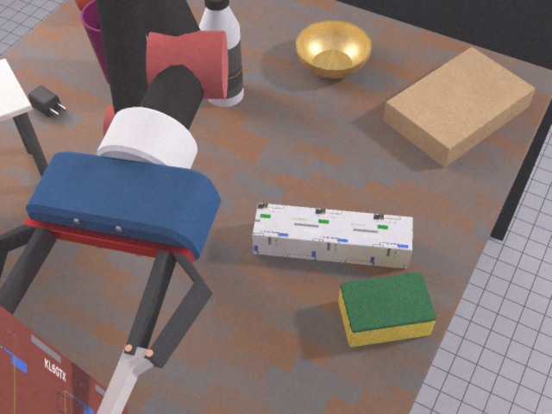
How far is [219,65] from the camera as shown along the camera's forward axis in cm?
56.0

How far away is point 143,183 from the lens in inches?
19.66

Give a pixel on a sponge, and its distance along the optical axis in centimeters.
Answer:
[385, 309], 74.2 centimeters

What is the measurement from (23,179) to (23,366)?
545 mm

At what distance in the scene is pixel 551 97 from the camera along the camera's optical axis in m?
0.998

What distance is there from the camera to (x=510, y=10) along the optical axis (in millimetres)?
1317

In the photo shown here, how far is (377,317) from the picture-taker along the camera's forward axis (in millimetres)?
736

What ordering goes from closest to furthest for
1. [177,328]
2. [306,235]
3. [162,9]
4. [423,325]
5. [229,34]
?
1. [177,328]
2. [162,9]
3. [423,325]
4. [306,235]
5. [229,34]

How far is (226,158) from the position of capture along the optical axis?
0.921 meters

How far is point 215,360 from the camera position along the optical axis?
0.750 meters

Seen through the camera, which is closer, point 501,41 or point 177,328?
point 177,328

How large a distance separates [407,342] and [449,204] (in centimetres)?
19.7

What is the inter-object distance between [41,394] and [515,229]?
5.149 feet

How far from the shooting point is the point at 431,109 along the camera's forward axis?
921mm

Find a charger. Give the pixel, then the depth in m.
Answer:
(45,101), 0.950 m

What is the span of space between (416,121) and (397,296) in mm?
261

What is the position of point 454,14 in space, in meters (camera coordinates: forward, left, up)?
(1.381, -0.342, 0.370)

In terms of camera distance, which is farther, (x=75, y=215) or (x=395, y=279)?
(x=395, y=279)

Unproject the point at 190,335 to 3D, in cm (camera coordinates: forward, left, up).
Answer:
(76.8, 9.2, -13.7)
